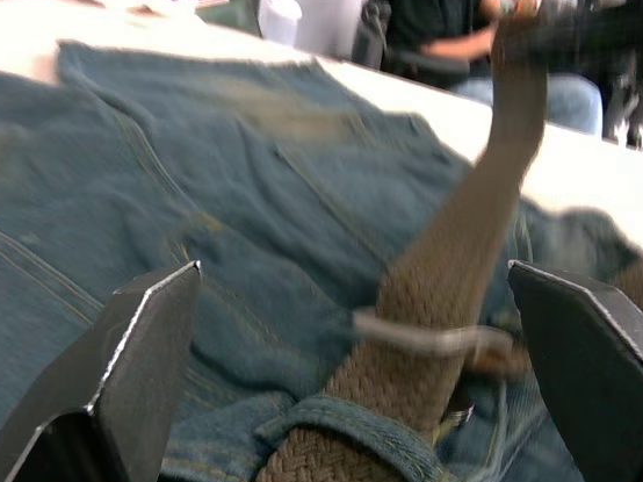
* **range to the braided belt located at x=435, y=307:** 182 mm
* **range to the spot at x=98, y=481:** 61 mm
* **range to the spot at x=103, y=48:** 413 mm
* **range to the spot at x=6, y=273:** 192 mm
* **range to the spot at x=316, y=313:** 210 mm
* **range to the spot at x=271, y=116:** 393 mm
